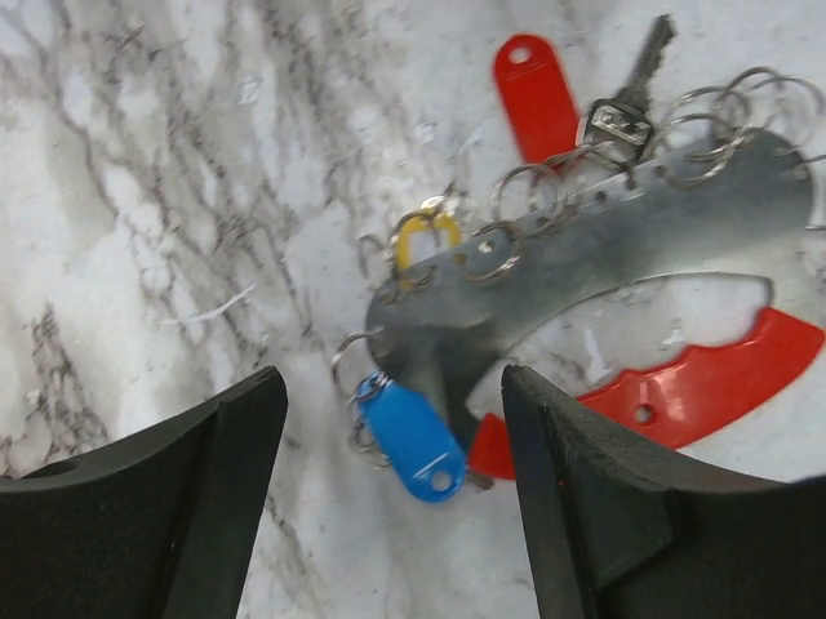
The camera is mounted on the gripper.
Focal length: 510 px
If something were placed exactly halfway between the silver key at column 617, row 119 and the blue tag at column 429, row 461, would it appear to the left of the silver key at column 617, row 119? Yes
If the wrist camera rolled 180 degrees about its lens axis, on which side of the silver key at column 617, row 119 would the blue tag at column 429, row 461 appear, right or left? Right
